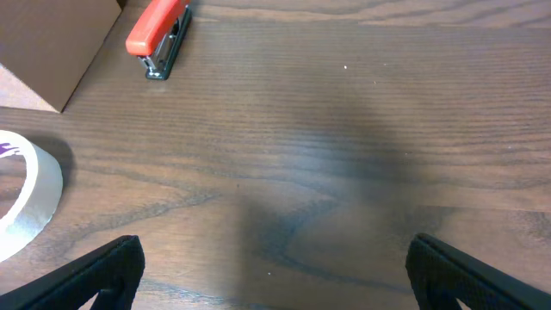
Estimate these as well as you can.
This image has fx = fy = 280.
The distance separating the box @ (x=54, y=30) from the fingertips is 24.8 cm.
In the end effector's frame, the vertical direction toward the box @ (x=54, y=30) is up.
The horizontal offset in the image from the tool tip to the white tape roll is 15.6 cm left.
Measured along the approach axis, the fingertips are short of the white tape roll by 6.7 cm.
